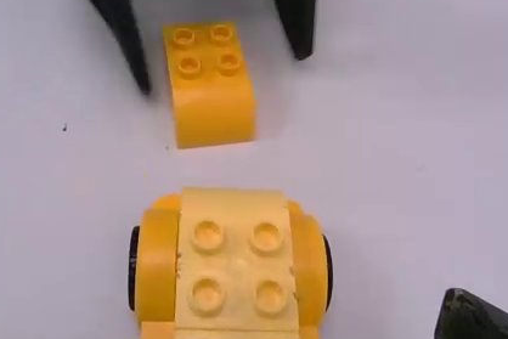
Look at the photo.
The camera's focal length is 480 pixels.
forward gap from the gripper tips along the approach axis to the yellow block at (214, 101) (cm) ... 10
